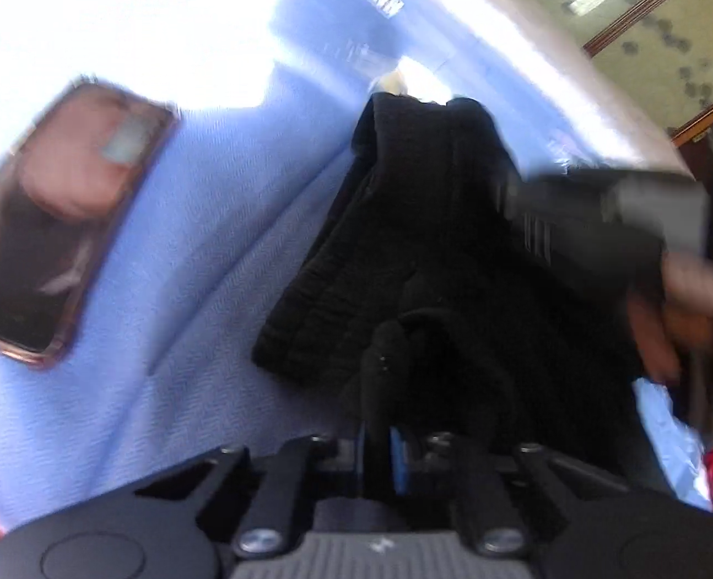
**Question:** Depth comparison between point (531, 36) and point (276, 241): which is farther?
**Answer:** Point (531, 36)

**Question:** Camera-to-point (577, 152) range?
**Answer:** 683 mm

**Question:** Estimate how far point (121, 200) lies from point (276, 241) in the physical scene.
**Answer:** 83 mm

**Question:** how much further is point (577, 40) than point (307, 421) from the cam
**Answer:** 1431 mm

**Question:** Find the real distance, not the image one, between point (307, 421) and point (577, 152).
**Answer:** 751 mm

